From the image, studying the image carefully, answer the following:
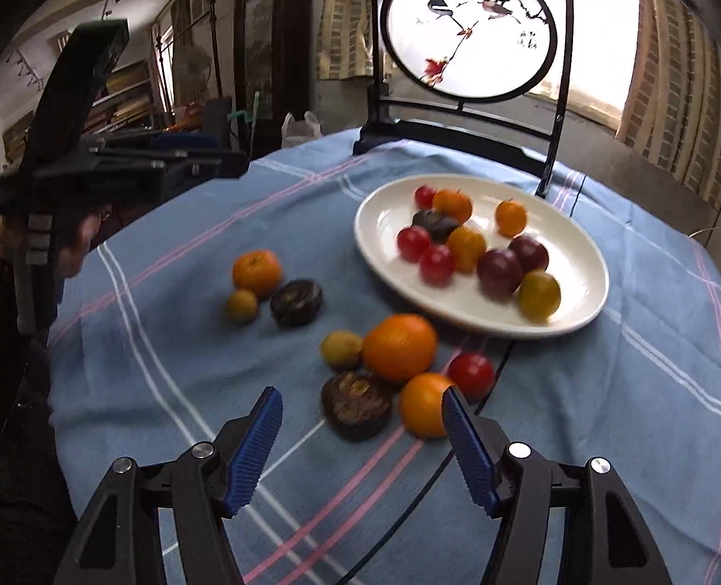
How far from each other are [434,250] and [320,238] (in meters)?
0.125

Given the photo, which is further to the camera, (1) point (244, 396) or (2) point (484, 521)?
(1) point (244, 396)

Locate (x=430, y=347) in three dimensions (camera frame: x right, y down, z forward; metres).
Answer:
(0.040, 0.031, 0.166)

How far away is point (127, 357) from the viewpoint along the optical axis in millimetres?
191

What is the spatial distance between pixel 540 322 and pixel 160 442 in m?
0.287

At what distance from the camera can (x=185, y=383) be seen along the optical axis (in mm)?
179

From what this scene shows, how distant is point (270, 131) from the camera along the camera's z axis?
1474mm

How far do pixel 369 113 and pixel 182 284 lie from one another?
1.519 ft

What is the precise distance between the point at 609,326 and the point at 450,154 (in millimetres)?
426

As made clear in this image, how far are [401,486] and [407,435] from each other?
31 millimetres

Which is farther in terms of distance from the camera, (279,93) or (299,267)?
(279,93)

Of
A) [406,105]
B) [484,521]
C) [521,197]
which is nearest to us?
[484,521]

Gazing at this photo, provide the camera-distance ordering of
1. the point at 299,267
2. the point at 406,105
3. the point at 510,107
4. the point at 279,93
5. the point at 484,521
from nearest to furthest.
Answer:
the point at 484,521, the point at 299,267, the point at 406,105, the point at 510,107, the point at 279,93

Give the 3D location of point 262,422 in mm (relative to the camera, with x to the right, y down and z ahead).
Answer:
(-33, 43, 90)

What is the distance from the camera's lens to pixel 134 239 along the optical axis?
33.7 cm

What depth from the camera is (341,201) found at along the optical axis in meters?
0.365

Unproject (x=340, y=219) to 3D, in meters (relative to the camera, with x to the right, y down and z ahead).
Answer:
(-0.022, -0.082, 0.331)

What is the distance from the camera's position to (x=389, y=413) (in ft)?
0.508

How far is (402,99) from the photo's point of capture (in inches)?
18.64

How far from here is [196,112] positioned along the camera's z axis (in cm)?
209.0

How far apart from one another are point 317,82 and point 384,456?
1.784 meters

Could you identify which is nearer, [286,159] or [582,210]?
[582,210]

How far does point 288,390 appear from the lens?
179 millimetres
